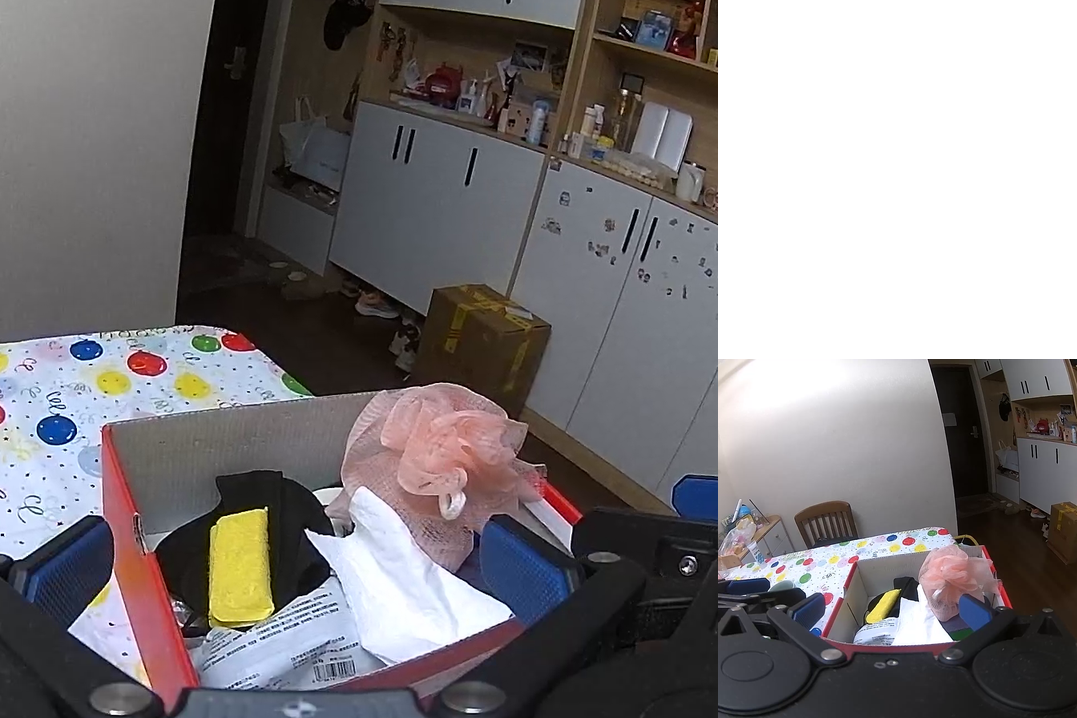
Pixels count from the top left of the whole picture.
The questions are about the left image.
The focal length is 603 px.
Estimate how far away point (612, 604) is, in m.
0.08
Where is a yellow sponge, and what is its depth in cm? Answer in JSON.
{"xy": [238, 564], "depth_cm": 35.5}
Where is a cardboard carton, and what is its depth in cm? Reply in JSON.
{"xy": [481, 342], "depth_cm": 192.2}
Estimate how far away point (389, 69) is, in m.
2.51
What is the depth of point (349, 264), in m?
2.80
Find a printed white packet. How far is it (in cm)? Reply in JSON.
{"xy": [280, 655], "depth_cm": 29.5}
